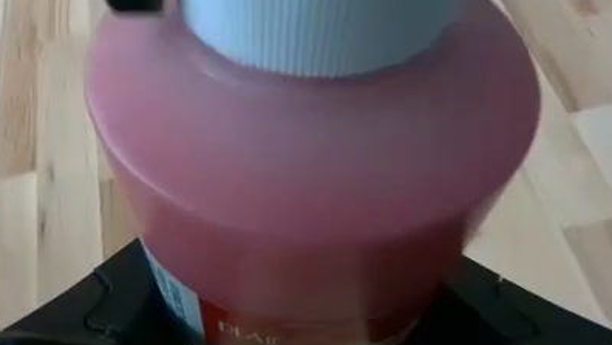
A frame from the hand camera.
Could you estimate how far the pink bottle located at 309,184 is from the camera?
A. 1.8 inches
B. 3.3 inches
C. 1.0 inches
A. 1.8 inches
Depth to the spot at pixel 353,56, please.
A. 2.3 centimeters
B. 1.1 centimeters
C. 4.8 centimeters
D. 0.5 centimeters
C. 4.8 centimeters
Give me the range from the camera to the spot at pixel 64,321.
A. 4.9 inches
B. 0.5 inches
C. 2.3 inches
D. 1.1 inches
C. 2.3 inches
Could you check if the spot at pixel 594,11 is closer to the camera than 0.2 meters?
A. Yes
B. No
B. No
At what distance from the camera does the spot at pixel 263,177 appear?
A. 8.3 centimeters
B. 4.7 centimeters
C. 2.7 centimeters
B. 4.7 centimeters
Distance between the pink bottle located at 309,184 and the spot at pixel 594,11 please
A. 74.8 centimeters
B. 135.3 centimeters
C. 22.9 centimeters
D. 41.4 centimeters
D. 41.4 centimeters
